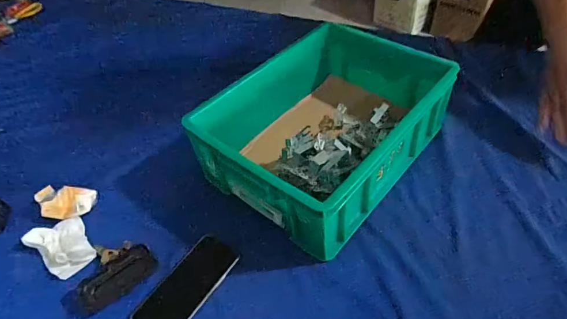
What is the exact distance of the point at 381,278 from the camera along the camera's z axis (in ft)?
1.774

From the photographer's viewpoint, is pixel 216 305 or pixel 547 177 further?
pixel 547 177

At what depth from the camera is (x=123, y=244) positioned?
614mm

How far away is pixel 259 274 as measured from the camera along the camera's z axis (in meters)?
0.570

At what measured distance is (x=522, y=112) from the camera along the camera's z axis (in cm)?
71.2

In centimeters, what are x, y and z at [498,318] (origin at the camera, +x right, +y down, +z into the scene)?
(29.2, 21.5, 48.2)

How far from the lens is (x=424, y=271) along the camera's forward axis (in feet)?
1.782

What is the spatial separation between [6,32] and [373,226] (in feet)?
4.028

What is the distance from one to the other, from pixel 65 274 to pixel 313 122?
51.6 centimetres

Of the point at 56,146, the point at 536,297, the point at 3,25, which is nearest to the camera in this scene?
the point at 536,297

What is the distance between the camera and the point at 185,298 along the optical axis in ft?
1.800

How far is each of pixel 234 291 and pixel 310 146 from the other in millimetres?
258

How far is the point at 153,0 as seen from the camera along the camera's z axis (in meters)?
1.341

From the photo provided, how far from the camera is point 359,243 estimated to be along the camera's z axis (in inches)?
23.13

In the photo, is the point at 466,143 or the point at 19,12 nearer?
the point at 466,143

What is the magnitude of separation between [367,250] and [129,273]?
0.366 meters

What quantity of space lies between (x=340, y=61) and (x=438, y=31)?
1846 mm

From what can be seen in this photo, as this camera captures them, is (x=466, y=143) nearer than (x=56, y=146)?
Yes

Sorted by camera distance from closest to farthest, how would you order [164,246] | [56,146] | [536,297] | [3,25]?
[536,297], [164,246], [56,146], [3,25]

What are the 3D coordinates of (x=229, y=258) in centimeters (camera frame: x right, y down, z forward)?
(-8.3, 15.5, 58.2)

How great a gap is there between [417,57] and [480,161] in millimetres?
232

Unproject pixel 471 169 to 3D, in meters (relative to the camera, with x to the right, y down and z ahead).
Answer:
(0.350, 0.019, 0.669)

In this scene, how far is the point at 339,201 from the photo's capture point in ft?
1.573
